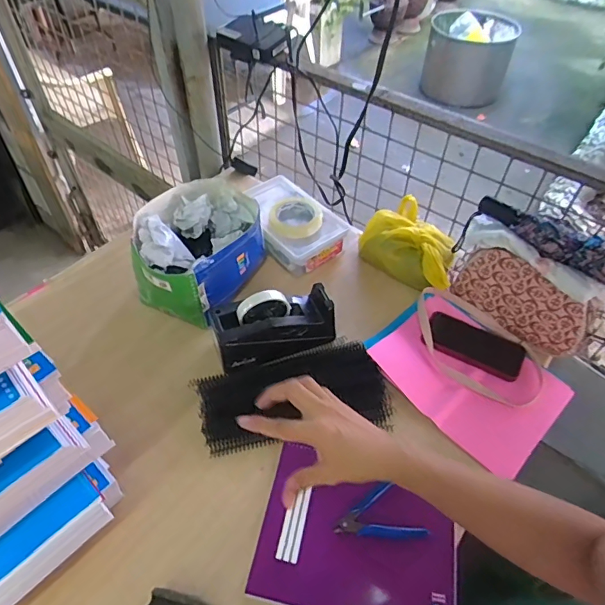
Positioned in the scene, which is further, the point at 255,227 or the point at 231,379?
the point at 255,227

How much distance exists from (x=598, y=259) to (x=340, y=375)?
0.44m

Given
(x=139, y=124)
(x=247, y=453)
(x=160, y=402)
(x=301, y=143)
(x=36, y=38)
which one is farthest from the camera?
(x=36, y=38)

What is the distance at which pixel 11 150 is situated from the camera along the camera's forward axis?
2278mm

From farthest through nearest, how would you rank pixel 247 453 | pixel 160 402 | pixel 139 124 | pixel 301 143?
pixel 139 124 > pixel 301 143 > pixel 160 402 > pixel 247 453

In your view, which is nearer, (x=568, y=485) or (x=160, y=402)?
(x=160, y=402)

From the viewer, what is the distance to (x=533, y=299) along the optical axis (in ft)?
2.62

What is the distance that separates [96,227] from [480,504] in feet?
7.50

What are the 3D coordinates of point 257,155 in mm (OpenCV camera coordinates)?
(-112, -371, 1158)

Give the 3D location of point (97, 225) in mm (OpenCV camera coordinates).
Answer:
(-1019, -384, 2288)

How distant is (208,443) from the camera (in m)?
0.69

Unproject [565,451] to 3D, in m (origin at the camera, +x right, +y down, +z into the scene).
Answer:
(0.624, 0.353, 1.090)

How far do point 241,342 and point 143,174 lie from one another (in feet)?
3.41

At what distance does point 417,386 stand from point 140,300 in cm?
53.7

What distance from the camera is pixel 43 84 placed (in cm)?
168.0

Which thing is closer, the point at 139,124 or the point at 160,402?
the point at 160,402

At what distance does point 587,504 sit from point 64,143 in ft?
7.11

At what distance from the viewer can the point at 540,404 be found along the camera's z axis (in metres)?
0.77

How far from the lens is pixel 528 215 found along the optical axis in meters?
0.76

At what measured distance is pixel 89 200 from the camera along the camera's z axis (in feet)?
7.17

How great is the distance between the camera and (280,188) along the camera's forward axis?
3.415 feet

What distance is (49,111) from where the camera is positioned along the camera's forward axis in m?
1.85

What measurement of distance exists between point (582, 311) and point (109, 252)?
0.89 meters
